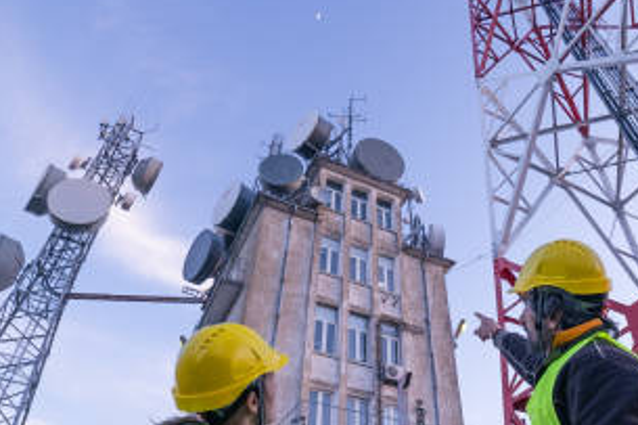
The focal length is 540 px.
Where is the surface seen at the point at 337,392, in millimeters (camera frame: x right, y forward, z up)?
(641, 16087, -5417)

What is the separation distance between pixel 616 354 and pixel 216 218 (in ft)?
67.9

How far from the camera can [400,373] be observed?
11.8 metres

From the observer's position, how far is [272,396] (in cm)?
269

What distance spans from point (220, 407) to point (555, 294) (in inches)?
62.6

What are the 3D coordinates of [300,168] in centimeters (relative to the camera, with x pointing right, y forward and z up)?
(-61, 2090, 165)

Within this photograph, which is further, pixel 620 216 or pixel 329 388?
pixel 329 388

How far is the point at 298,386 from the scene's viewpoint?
15490mm

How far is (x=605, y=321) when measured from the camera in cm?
240

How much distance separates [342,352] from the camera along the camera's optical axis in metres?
16.9

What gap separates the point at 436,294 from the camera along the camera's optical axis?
66.6 ft

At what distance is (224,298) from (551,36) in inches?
533

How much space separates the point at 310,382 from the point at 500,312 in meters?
9.53

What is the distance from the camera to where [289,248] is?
18.8 metres

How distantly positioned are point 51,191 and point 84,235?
2.29 meters

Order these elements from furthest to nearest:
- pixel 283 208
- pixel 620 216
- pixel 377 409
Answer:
1. pixel 283 208
2. pixel 377 409
3. pixel 620 216

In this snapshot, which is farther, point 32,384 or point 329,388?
point 32,384

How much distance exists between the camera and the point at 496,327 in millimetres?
4488

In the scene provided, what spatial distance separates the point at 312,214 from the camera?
65.7ft

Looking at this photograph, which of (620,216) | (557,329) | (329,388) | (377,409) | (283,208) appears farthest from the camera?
(283,208)

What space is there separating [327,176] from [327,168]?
0.34 m

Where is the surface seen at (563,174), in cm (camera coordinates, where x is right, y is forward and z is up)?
(421, 874, 63)

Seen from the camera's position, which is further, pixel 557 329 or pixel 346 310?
pixel 346 310
